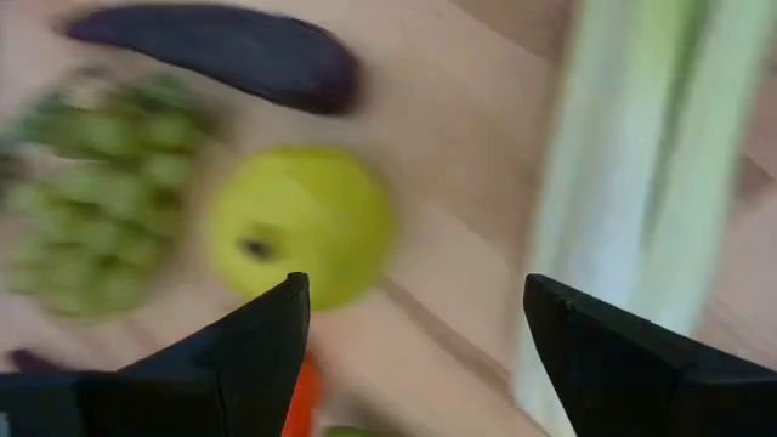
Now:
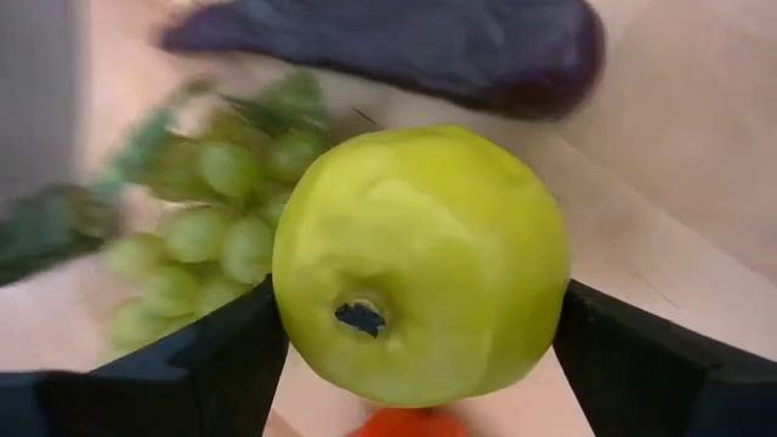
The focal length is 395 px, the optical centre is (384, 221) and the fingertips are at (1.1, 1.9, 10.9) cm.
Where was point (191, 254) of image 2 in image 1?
[81, 198]
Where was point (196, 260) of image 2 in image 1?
[85, 202]
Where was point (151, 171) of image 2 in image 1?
[48, 132]
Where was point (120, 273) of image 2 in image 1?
[22, 210]
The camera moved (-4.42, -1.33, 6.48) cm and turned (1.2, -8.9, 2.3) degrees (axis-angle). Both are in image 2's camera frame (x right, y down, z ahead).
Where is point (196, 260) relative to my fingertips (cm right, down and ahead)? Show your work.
Same point in image 1: (85, 202)
Lens distortion: small
Without the rotation = (85, 202) rotated by (-1.2, 8.9, -2.3) degrees = (172, 221)
Parallax in y = 221 − 260 = -39 px
Pixels from centre = 221 − 221 = 0 px
Depth = (focal length × move down − pixels from centre × move ahead) / parallax = (395 × (-1.33) − 0 × 6.48) / (-39) = (-525.35 − 0) / (-39) = -525.35 / (-39) = 13.5 cm
Right of the camera = (x − centre x) × depth / focal length = (196 − 384) × 13.5 / 395 = -6.4 cm
Down from the camera = (y − centre y) × depth / focal length = (260 − 221) × 13.5 / 395 = 1.3 cm
From the fingertips = (right, down, depth) − fingertips = (-6.4, 1.3, 13.5) − (1.1, 1.9, 10.9) = (-7.5, -0.6, 2.6) cm
Is that point where the fingertips would close? no
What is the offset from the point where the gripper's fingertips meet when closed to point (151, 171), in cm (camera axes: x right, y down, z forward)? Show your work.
Same point in image 1: (48, 132)
Lens distortion: small, but the parallax is too slight for a reliable depth
Depth by eye ≈ 12.4 cm
Right of the camera = (x − centre x) × depth / focal length = (151 − 384) × 12.4 / 395 = -7.3 cm
Down from the camera = (y − centre y) × depth / focal length = (171 − 221) × 12.4 / 395 = -1.6 cm
From the fingertips = (right, down, depth) − fingertips = (-7.3, -1.6, 12.4) − (1.1, 1.9, 10.9) = (-8.4, -3.5, 1.5) cm
Is that point where the fingertips would close? no
